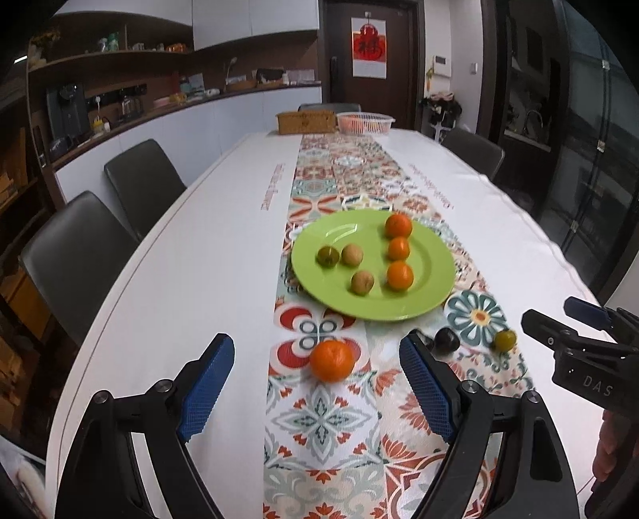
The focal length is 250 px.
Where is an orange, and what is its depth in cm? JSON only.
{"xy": [332, 360], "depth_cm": 19.7}
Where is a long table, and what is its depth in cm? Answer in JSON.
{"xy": [200, 260], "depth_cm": 35.2}
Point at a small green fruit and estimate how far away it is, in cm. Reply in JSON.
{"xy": [504, 340], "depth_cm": 20.4}
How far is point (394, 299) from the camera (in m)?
0.27
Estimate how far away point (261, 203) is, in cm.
47.6
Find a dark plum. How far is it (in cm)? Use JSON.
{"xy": [445, 340], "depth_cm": 21.5}
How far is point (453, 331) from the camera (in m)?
0.22
